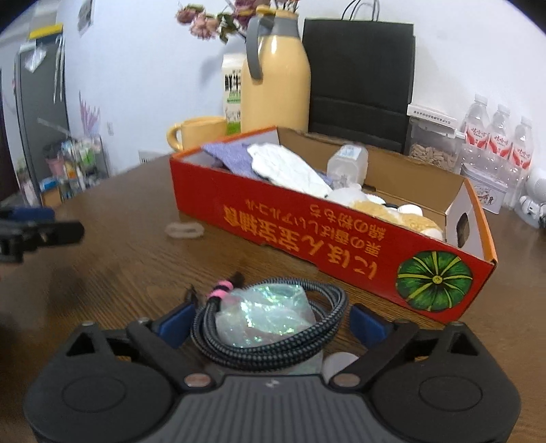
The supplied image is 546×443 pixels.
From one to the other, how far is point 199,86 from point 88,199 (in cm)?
65.4

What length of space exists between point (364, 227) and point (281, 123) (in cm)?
33.9

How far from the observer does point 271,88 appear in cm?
38.8

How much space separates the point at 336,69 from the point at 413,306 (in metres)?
0.496

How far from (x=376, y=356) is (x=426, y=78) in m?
0.629

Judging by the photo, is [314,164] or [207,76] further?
[207,76]

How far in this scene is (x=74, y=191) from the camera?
149.9 cm

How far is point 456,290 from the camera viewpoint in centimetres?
14.8

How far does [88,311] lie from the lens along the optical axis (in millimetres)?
170

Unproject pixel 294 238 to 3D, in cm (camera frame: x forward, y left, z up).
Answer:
(21.4, -1.8, 0.7)

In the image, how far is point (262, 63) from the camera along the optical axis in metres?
0.363

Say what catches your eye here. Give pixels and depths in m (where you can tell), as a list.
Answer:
- white disc (338, 363)
- coiled braided cable (273, 331)
- purple pouch (232, 157): 0.271 m
- iridescent packet (263, 317)
- small bottle (348, 160): 0.292 m
- red cardboard box (307, 235): 0.205 m

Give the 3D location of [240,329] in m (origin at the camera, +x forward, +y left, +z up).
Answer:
(0.111, 0.015, -0.038)

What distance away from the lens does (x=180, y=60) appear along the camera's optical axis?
0.740 meters

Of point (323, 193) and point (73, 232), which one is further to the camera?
point (323, 193)

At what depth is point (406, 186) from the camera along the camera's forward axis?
336mm

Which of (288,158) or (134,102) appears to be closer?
(288,158)

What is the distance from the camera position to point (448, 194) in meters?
0.300
